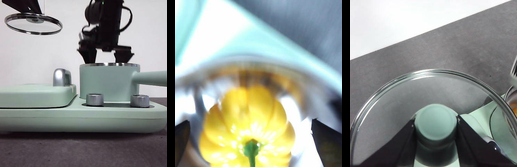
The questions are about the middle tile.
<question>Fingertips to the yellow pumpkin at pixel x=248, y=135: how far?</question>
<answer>0.013 m</answer>
